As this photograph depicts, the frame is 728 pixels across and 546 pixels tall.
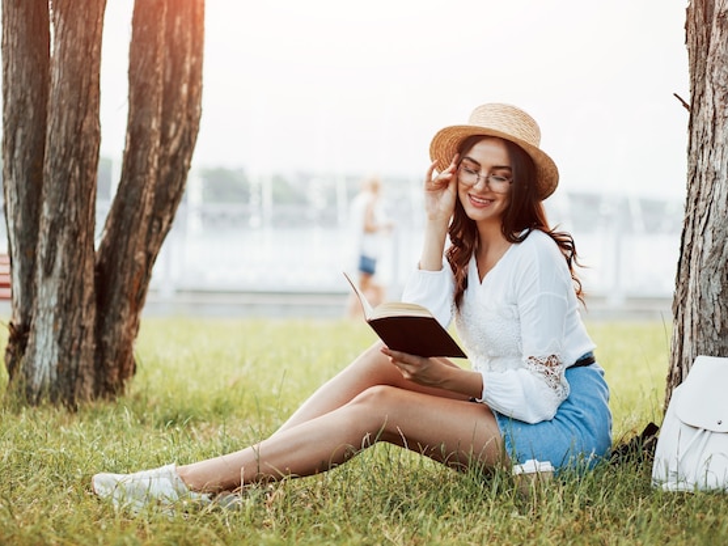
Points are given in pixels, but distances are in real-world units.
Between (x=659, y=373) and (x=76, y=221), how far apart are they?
3791 millimetres

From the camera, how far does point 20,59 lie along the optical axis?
5033 mm

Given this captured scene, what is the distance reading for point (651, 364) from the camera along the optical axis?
747 cm

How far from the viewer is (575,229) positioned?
15.4 m

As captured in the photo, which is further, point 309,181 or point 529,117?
point 309,181

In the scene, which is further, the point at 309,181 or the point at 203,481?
the point at 309,181

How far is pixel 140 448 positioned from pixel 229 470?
94cm

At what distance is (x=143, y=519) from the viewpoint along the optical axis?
122 inches

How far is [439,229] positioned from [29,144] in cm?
235

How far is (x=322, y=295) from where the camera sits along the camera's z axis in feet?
50.1

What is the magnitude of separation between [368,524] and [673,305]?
1.53m

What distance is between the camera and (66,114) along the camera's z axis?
4860 millimetres

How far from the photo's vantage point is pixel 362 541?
2994mm

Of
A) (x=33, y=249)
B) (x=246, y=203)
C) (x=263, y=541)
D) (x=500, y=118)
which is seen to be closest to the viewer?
(x=263, y=541)

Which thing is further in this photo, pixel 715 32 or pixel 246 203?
pixel 246 203

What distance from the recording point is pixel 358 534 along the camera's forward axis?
2.98 meters

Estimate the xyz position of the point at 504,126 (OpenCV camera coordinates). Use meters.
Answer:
(0.46, -0.48, 3.49)

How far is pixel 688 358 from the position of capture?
12.6 ft

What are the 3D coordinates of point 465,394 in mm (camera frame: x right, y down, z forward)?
(327, 393, 3456)

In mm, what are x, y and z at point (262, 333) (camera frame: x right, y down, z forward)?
(-850, 505, 8988)

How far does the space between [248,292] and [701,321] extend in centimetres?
1122

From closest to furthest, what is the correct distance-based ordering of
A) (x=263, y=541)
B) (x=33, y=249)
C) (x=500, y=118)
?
(x=263, y=541)
(x=500, y=118)
(x=33, y=249)

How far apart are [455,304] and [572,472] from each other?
707 mm
